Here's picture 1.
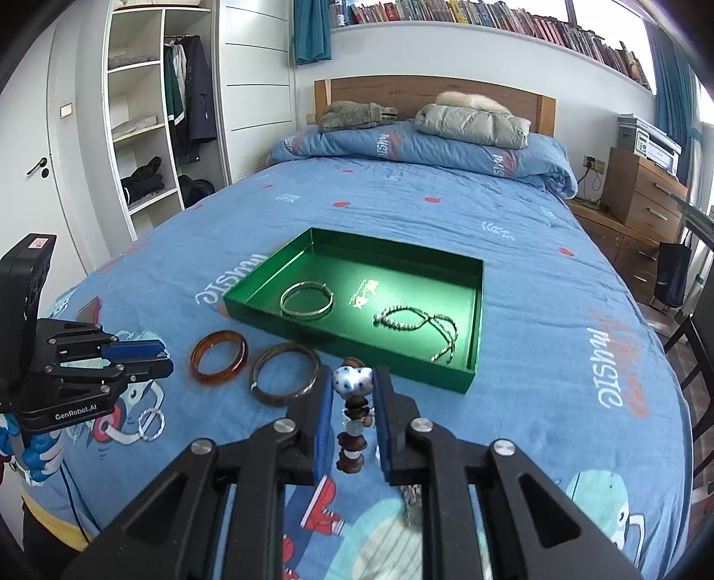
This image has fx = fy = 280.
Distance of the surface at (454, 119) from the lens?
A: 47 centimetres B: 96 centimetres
B
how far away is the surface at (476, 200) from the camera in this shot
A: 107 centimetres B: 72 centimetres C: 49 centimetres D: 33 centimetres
B
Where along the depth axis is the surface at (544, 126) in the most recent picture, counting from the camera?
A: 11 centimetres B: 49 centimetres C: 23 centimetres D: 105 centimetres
D
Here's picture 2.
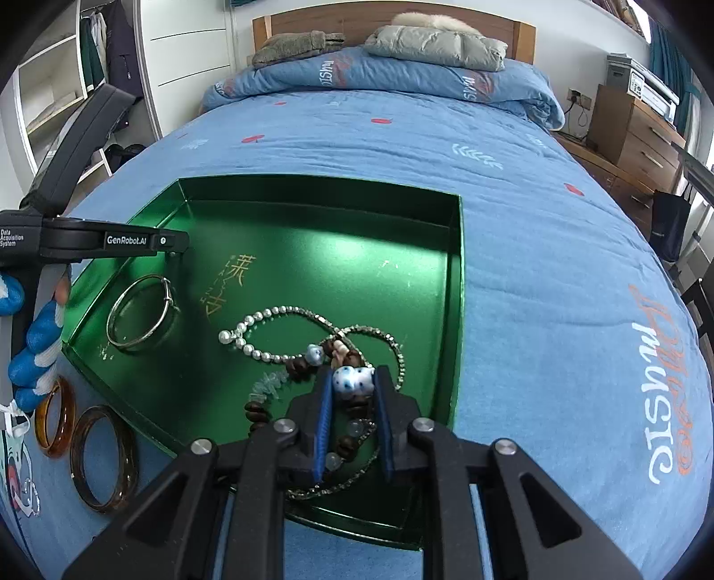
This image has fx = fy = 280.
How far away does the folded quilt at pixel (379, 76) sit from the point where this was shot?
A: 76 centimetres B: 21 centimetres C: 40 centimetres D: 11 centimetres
A
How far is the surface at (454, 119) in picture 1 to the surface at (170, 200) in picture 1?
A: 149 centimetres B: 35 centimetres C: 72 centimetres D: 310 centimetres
A
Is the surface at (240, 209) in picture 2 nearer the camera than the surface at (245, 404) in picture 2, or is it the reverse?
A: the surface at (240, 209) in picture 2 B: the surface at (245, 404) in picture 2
B
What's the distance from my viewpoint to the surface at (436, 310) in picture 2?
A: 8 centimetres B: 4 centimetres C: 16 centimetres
C
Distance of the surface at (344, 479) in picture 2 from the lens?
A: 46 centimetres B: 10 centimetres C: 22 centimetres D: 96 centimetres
B
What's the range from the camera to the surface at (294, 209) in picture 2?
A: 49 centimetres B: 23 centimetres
B
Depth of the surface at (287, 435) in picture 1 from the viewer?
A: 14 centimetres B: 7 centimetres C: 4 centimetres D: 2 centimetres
B
